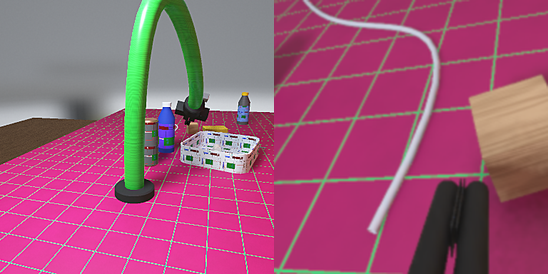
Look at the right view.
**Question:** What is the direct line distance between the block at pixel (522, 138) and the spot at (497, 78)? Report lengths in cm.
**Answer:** 10.4

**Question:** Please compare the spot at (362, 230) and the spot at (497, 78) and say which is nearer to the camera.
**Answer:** spot at (362, 230)

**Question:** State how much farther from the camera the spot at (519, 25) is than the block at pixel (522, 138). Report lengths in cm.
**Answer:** 12.3

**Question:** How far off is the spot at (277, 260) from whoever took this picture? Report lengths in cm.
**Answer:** 21.4

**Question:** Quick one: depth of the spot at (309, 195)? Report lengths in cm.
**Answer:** 23.7

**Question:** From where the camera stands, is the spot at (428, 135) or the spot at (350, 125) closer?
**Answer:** spot at (428, 135)

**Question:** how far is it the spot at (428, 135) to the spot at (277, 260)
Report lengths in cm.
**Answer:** 11.0

